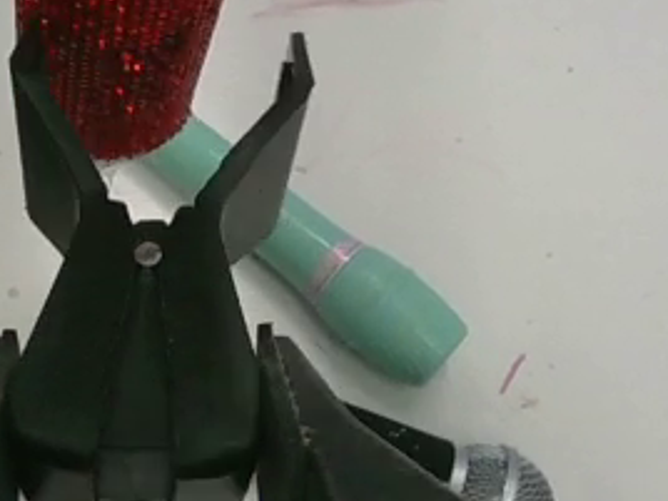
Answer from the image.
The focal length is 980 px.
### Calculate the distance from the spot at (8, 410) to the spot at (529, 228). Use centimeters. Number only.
43.4

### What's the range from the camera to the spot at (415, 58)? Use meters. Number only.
0.555

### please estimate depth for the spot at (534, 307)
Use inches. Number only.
19.9

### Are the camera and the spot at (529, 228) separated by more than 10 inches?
Yes.

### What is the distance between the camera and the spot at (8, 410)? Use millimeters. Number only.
115

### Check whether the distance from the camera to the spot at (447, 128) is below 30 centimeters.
No.

